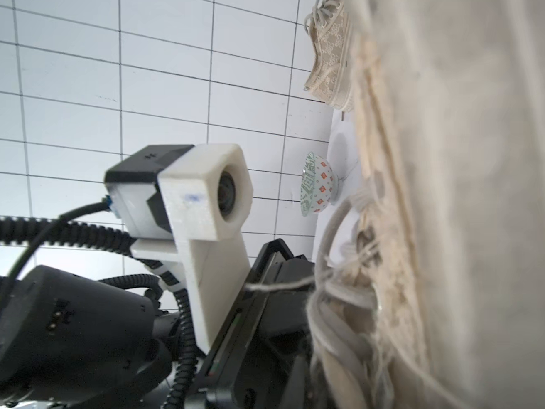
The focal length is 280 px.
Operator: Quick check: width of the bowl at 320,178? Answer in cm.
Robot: ~6.9 cm
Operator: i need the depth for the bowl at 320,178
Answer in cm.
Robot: ~49.4 cm
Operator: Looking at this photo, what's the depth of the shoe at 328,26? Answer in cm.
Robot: ~42.4 cm
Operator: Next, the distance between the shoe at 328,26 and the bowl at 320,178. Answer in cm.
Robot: ~22.0 cm
